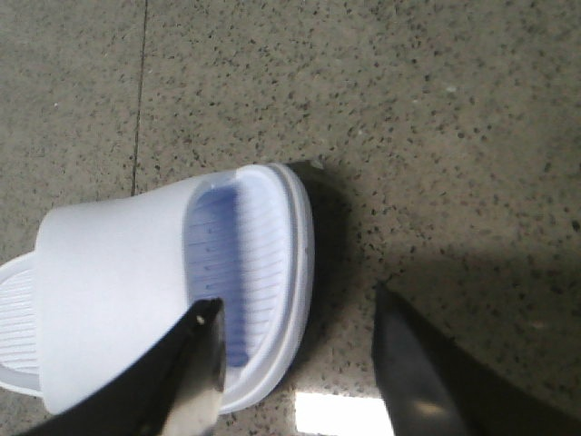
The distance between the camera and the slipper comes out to 7.2 in.
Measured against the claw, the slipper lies left.
